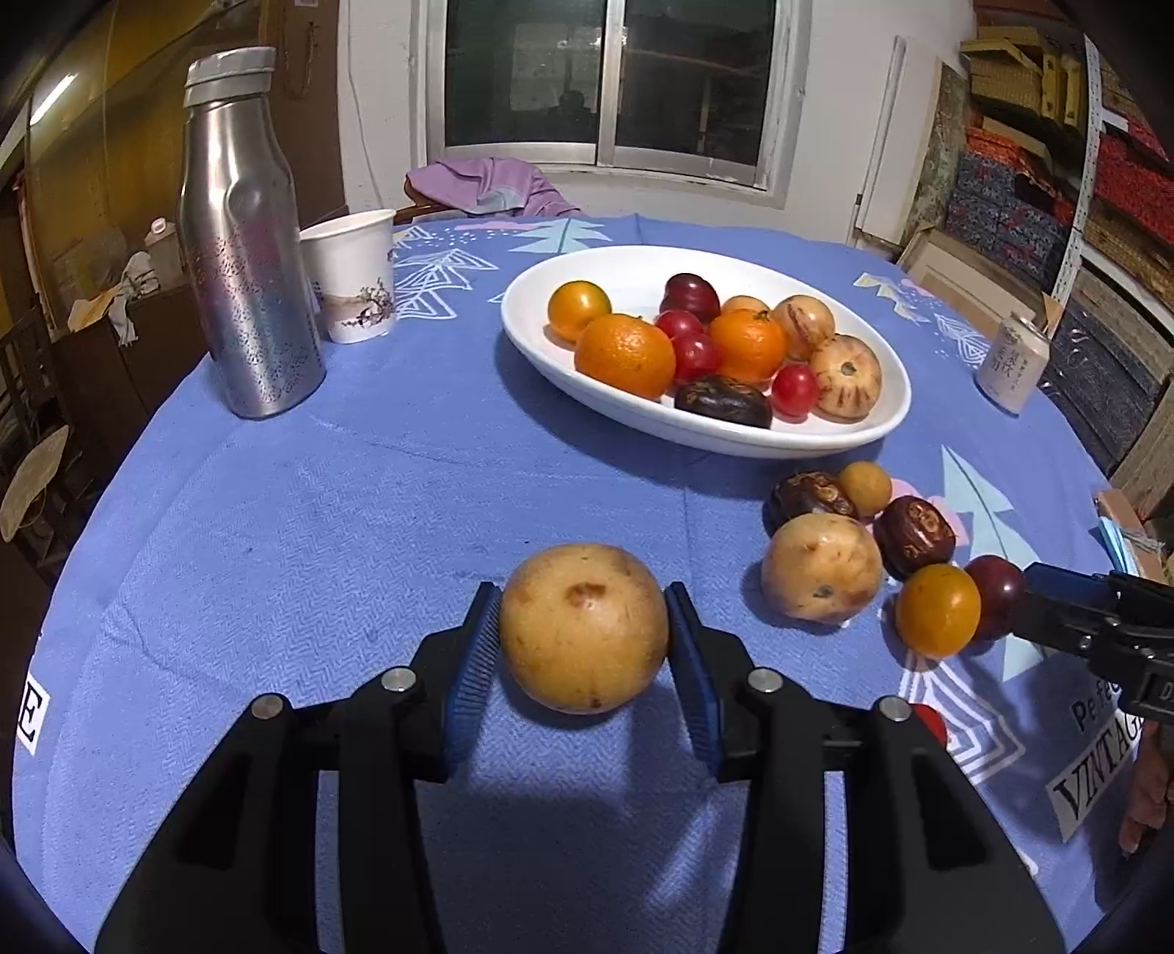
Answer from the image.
Input: Between the round tan fruit seen at (585, 617) and the paper cup seen at (344, 253), what's closest to the camera?
Output: The round tan fruit
Input: How wide does the round tan fruit seen at (585, 617) measure?
Output: 4.1 centimeters
Input: Give the depth of the white plate seen at (633, 273) relative to the camera.
Output: 32.9 centimeters
